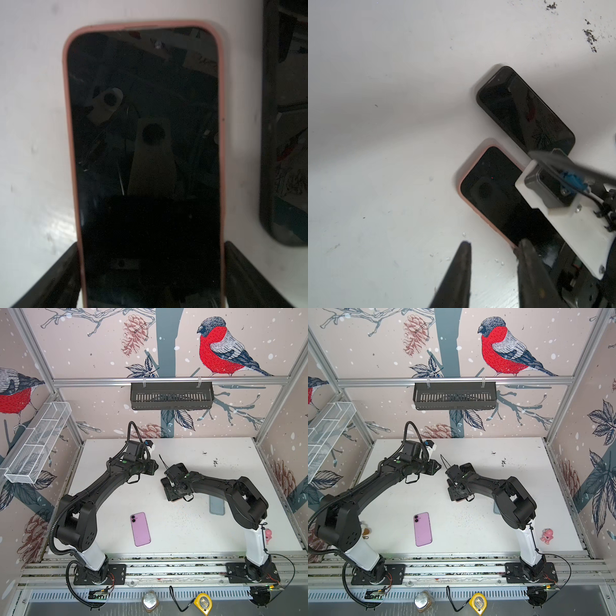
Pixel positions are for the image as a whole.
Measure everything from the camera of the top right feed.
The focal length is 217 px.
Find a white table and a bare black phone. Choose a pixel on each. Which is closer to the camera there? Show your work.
White table: pixel (354, 72), depth ≈ 25.7 cm
Bare black phone: pixel (523, 112), depth ≈ 30.3 cm
Depths: 25.7 < 30.3
Closer: white table
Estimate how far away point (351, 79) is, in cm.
25.4
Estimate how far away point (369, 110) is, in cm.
25.1
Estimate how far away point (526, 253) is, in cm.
8.3
